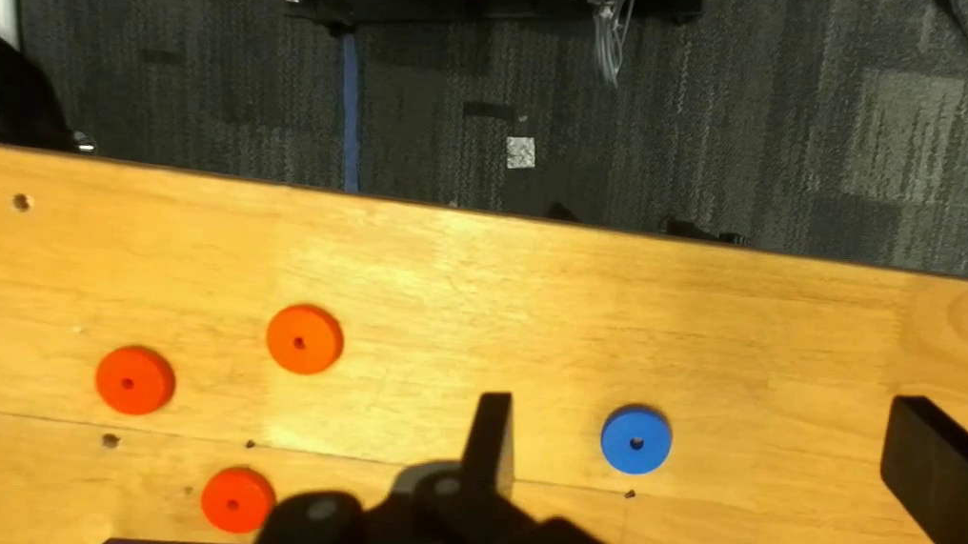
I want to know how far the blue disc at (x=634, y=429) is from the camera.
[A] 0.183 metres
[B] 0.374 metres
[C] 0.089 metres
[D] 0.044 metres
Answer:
B
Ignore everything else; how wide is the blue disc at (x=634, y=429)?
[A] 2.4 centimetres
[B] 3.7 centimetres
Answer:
B
